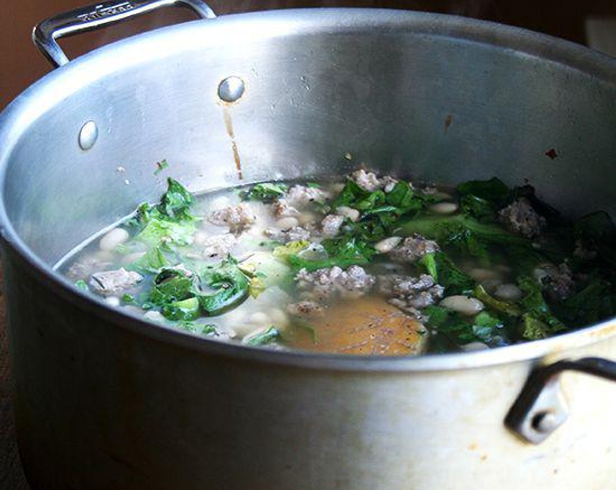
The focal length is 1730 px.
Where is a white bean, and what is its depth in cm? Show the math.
Position in the image: (463, 304)
Edges: (441, 301), (483, 307)
Span in pixels = √((483 - 441)² + (307 - 301)²) = 42 px
Physical span ≈ 1.7 cm
Distance from the camera = focal length · physical span / span in pixels = 1730 · 1.7 / 42 = 70.0 cm
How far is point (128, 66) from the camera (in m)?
0.752
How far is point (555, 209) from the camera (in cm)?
79.1
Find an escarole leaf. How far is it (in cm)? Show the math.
Position in the image: (199, 290)
Edges: (148, 299), (249, 283)
Span in pixels = √((249 - 148)² + (299 - 283)²) = 102 px
Physical span ≈ 4.2 cm
Distance from the camera = focal length · physical span / span in pixels = 1730 · 4.2 / 102 = 71.2 cm
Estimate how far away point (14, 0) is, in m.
0.940
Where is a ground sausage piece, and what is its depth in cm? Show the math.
Position in the image: (336, 282)
Edges: (297, 281), (376, 281)
Span in pixels = 376 - 297 = 79 px
Physical span ≈ 3.3 cm
Distance from the camera = focal length · physical span / span in pixels = 1730 · 3.3 / 79 = 72.3 cm
